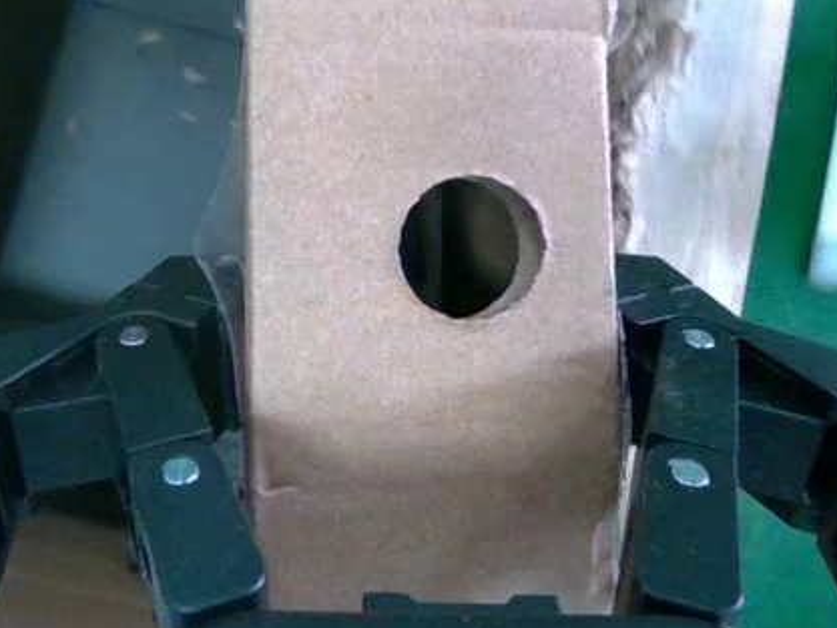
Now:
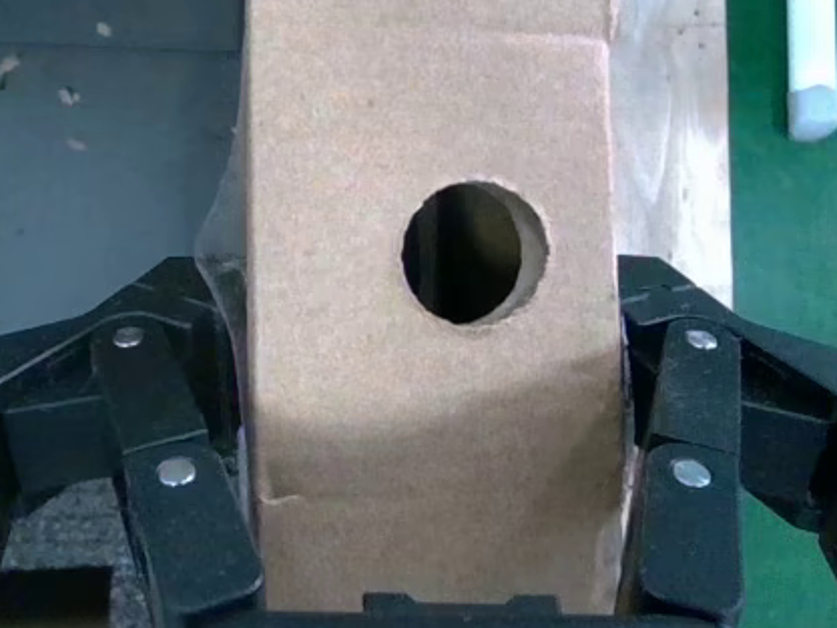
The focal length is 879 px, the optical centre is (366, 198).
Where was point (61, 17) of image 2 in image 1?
[205, 8]
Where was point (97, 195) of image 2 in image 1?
[196, 164]
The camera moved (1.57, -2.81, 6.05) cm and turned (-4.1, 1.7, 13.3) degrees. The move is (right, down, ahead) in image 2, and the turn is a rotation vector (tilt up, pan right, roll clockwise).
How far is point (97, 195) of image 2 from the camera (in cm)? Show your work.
In image 1: (196, 164)
Lens distortion: small
With the camera's turn undone = (196, 164) rotated by (4.1, -1.7, -13.3) degrees = (158, 144)
Disparity in x = 158 - 97 = 61 px
Pixels from centre = 158 - 366 = -208 px
Depth = (focal length × move right - pixels from centre × move ahead) / disparity = (879 × 1.57 - (-208) × 6.05) / 61 = (1380.03 - (-1258.4)) / 61 = 2638.43 / 61 = 43.3 cm
